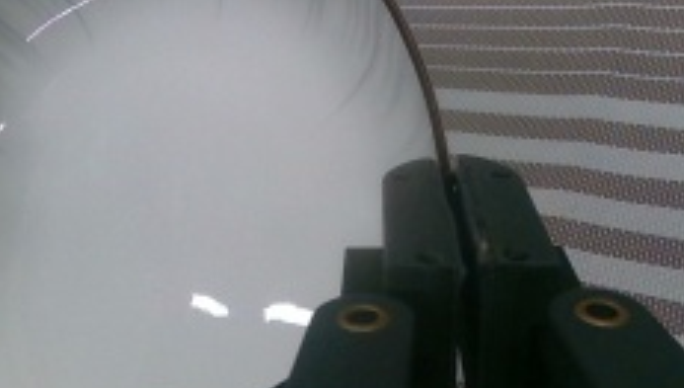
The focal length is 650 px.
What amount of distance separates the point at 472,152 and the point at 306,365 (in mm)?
221

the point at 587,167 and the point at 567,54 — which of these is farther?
the point at 567,54

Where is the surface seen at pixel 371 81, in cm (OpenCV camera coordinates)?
(0.7, -2.6, 14.6)

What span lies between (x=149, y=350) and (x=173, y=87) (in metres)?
0.07

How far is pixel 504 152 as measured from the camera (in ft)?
0.87

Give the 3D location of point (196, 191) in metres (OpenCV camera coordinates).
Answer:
(-0.039, -0.001, 0.177)

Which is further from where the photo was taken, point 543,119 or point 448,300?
point 543,119

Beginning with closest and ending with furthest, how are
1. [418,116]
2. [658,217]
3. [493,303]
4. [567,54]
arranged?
[493,303] → [418,116] → [658,217] → [567,54]

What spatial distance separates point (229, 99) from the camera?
173 mm

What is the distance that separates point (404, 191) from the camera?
0.10 metres

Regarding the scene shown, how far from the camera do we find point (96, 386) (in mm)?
184

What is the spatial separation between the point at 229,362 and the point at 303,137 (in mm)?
60

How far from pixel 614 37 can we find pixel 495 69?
0.05 meters

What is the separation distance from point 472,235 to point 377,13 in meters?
0.07

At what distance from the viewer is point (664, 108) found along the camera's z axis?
0.800 ft

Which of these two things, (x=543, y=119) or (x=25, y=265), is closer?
(x=25, y=265)

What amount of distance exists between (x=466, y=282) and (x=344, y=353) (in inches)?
0.93

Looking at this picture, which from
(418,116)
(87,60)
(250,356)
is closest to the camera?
(418,116)

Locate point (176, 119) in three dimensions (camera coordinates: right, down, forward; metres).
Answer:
(-0.045, -0.021, 0.180)

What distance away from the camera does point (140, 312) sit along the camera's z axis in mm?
183

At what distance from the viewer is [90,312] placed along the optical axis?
18.9cm

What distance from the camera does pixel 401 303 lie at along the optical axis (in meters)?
0.07

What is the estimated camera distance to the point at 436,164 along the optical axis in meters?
0.12
